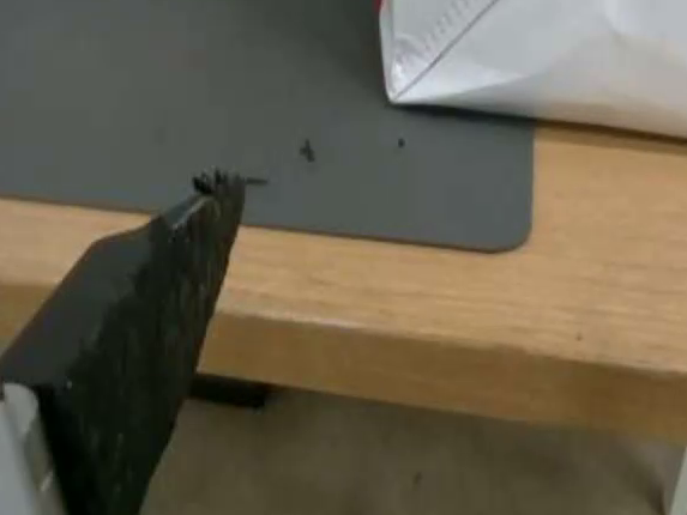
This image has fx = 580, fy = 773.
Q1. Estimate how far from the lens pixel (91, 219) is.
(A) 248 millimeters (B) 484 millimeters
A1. (A)

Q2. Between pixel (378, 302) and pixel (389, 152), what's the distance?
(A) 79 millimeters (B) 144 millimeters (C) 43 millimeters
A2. (A)

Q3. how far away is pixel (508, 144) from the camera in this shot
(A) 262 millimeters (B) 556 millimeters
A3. (A)

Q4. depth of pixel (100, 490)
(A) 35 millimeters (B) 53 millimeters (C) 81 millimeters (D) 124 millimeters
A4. (C)

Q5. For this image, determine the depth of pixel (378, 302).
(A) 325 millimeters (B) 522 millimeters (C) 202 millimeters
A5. (C)

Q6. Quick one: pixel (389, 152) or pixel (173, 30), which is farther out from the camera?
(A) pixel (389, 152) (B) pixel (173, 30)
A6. (B)

